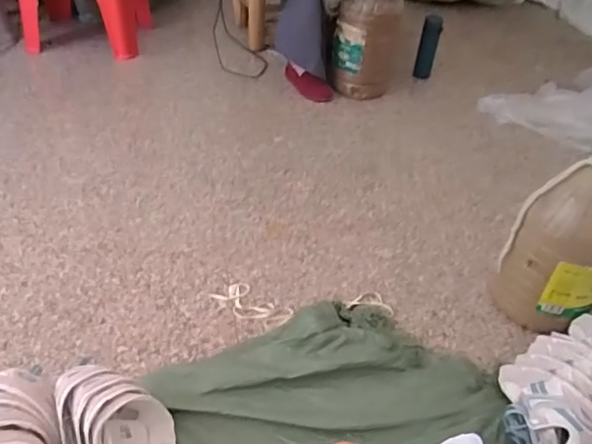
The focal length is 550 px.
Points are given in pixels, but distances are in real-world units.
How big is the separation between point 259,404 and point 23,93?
57.62 inches

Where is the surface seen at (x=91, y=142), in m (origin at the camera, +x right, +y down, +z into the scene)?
(-0.623, -0.241, 1.657)

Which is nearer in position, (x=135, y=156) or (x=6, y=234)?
(x=6, y=234)

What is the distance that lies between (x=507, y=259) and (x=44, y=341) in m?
0.985

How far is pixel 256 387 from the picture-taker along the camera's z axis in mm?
1024

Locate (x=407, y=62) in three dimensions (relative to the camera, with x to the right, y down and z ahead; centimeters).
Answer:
(40.9, -58.4, 208.4)

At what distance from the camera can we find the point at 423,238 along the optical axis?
1425mm

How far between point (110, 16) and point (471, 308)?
1.569m

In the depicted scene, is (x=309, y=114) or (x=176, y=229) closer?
(x=176, y=229)

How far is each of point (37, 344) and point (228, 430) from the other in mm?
437

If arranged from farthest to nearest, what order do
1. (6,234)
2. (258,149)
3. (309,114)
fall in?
(309,114)
(258,149)
(6,234)

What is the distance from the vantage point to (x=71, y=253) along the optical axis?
4.221ft

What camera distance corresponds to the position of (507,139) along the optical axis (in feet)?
5.883

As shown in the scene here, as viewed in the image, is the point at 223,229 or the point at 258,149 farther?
the point at 258,149

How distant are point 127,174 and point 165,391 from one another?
2.431 feet

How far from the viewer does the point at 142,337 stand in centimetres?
111.2

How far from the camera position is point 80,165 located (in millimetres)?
1559

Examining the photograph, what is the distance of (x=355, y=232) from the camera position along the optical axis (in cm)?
142.5

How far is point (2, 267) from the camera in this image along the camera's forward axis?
1230mm

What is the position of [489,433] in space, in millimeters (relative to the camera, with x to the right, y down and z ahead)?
(359, 394, 1009)

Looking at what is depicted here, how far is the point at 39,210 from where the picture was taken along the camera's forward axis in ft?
4.583

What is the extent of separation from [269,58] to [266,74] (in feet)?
0.426

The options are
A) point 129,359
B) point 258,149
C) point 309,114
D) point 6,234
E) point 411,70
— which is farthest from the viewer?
point 411,70
